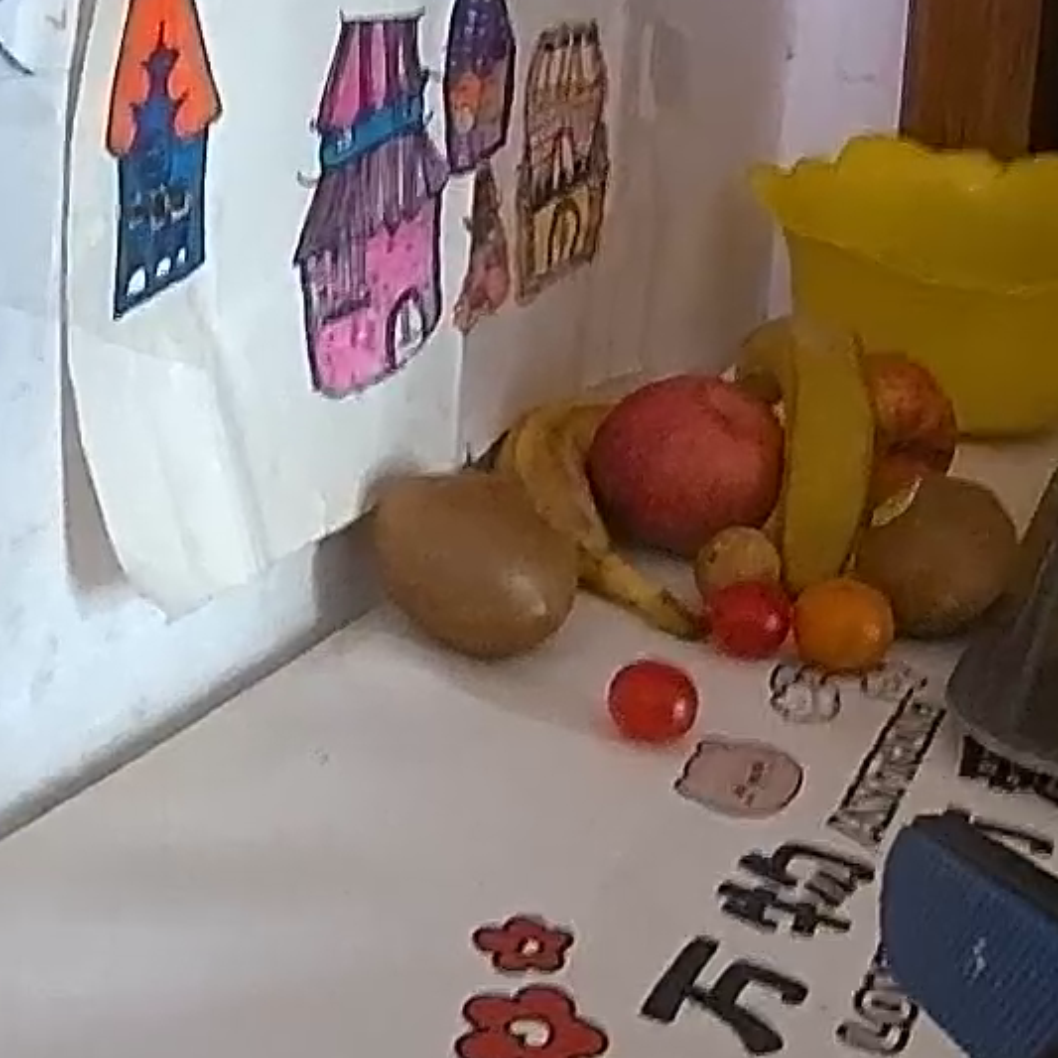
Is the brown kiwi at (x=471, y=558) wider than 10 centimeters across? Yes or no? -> no
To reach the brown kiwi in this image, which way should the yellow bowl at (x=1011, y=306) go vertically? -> down
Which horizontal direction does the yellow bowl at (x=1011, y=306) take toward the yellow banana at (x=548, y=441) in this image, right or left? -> left
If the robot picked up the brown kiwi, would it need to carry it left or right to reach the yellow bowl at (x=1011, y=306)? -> right
